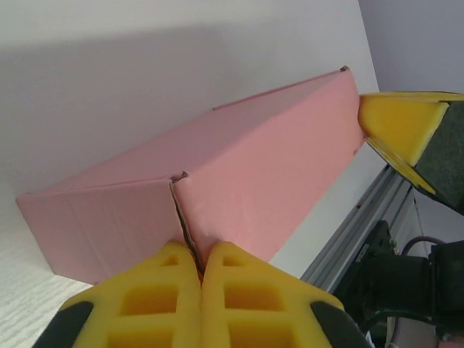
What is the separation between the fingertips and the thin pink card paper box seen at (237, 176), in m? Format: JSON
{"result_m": 0.029}
